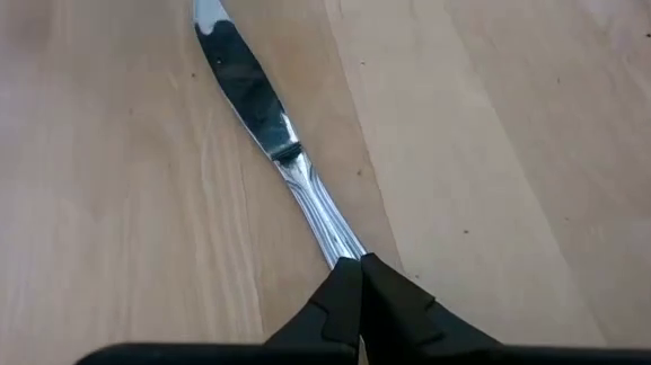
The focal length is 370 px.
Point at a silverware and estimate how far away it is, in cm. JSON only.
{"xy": [240, 77], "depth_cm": 12.6}
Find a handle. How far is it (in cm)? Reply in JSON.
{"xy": [341, 246], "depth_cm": 10.8}
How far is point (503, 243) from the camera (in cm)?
10.8
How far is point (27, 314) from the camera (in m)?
0.108
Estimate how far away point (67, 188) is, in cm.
12.0
